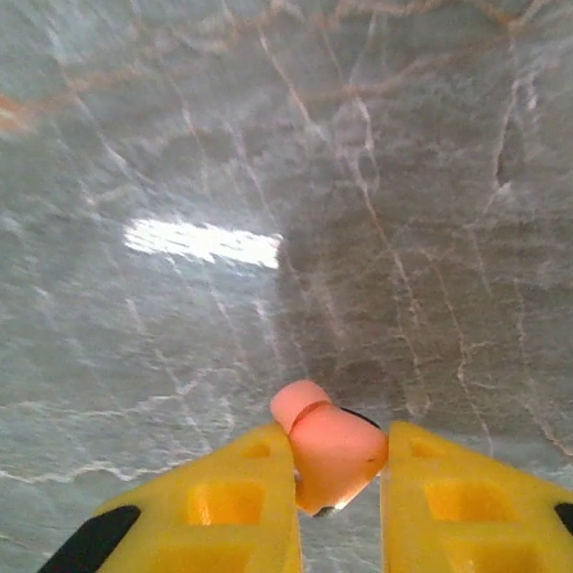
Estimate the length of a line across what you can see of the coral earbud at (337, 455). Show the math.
Physical size ≈ 2.1 cm
Endpoints: (317, 385), (351, 501)
Size in pixels = sqrt((351 - 317)^2 + (501 - 385)^2) = 121 px
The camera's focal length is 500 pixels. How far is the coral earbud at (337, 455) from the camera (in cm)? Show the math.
Depth = focal length * physical size / size in pixels = 500 * 2.1 / 121 = 8.7 cm
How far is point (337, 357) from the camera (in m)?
0.10
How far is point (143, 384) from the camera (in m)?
0.11
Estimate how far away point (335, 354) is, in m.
0.10
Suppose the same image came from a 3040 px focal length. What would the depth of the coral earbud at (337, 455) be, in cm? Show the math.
Depth = focal length * physical size / size in pixels = 3040 * 2.1 / 121 = 52.8 cm
